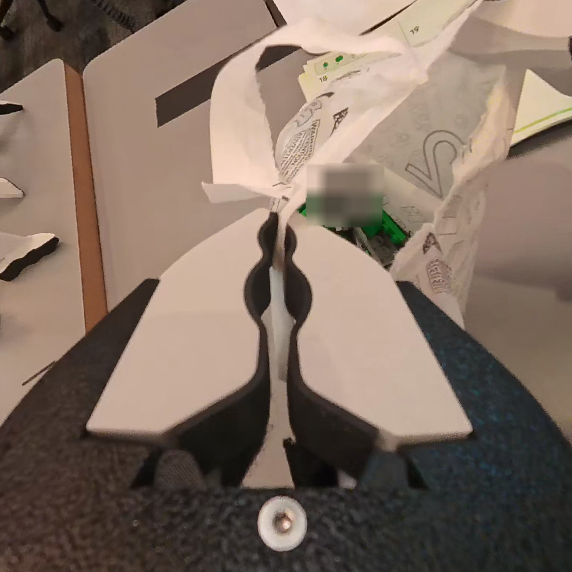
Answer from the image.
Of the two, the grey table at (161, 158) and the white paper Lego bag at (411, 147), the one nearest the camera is the white paper Lego bag.
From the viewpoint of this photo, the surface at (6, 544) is 5.4cm away.
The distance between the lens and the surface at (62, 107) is 47.8cm.
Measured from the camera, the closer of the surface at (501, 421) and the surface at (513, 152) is the surface at (501, 421).
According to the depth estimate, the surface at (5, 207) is 45.9cm from the camera.
